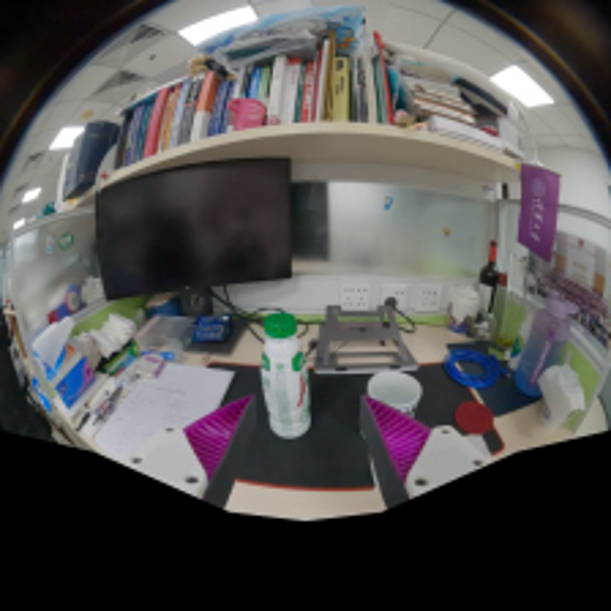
(1) Cropping slivers off the image's lower edge, which object is lost sooner, the white plastic bottle at x=282, y=361 or the monitor at x=216, y=225?
Solution: The white plastic bottle
(2) For the monitor at x=216, y=225 and the white plastic bottle at x=282, y=361 to be equally far from the camera by moving only the white plastic bottle at x=282, y=361, should the white plastic bottle at x=282, y=361 go toward the camera or away from the camera?
Solution: Away from the camera
